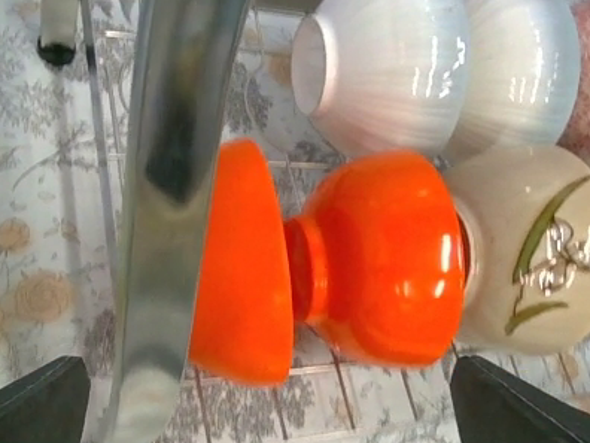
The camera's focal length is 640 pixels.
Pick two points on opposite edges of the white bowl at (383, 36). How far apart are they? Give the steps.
True size ~ 9.8 cm
Edges: (292, 57), (467, 57)
Size in the image = 467 - 292 = 175 px
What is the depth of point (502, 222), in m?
0.301
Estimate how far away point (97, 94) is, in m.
0.391
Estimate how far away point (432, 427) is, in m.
0.394
